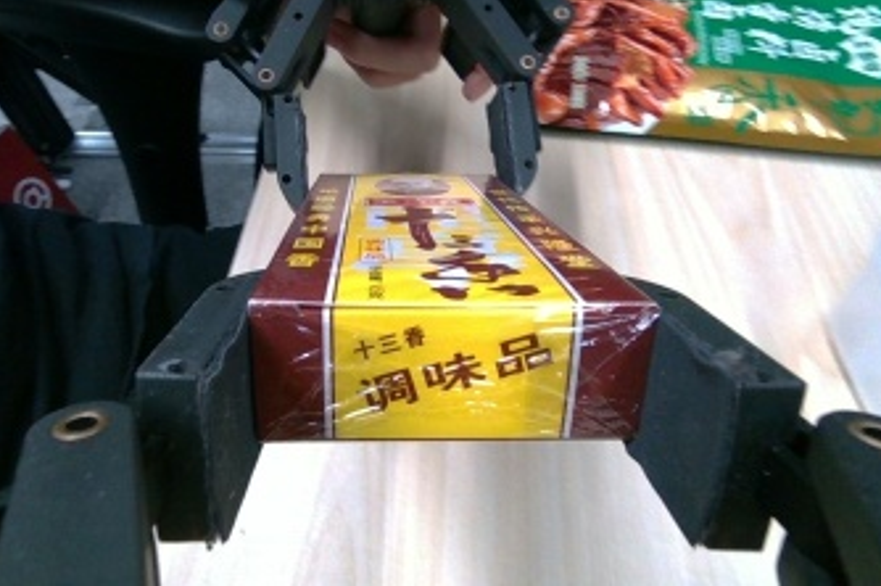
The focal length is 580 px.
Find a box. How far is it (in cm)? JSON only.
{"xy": [447, 325], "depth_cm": 8.1}
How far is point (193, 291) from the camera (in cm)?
34.6
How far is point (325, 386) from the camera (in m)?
0.08
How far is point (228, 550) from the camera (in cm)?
20.1
